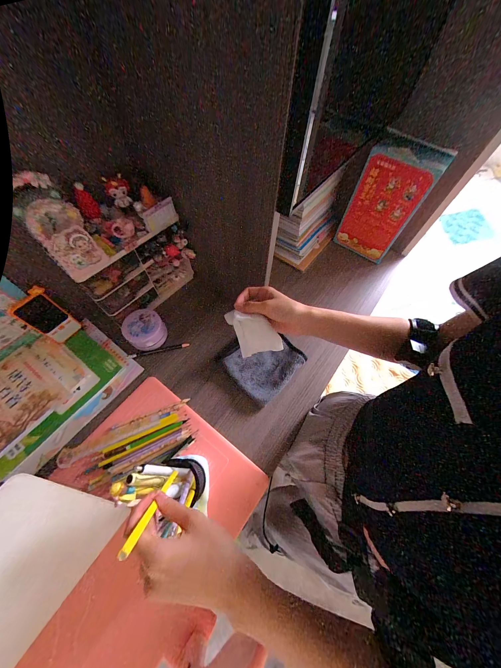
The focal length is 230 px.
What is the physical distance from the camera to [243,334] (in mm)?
348

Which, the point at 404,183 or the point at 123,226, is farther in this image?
the point at 404,183

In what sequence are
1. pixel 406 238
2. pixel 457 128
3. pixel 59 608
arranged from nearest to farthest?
pixel 59 608 < pixel 457 128 < pixel 406 238

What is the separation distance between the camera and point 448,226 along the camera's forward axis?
1.240m

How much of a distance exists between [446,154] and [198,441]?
0.757 meters

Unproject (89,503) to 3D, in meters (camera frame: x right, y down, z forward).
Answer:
(-0.240, 0.252, 0.343)

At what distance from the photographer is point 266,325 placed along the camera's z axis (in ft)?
1.130

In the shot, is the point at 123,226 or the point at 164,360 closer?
the point at 123,226

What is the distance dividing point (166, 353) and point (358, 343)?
1.320 ft

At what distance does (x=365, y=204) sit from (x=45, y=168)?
658mm

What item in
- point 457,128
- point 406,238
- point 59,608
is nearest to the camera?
point 59,608

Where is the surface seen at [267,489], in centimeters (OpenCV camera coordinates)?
(3.0, 27.9, 41.3)

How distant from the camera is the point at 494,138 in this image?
1.500ft

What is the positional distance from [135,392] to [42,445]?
175 millimetres

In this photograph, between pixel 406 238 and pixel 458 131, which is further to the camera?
pixel 406 238

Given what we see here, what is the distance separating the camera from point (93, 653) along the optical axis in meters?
0.321

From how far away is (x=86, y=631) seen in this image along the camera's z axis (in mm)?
331

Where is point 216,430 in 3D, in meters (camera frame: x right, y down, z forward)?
(-0.068, 0.193, 0.462)

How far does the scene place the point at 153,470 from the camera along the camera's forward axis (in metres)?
0.316

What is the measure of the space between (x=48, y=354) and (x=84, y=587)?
40.8 cm

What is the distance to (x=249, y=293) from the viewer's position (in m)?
0.366

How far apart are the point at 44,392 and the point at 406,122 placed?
0.867m

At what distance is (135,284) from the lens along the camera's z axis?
49.4cm
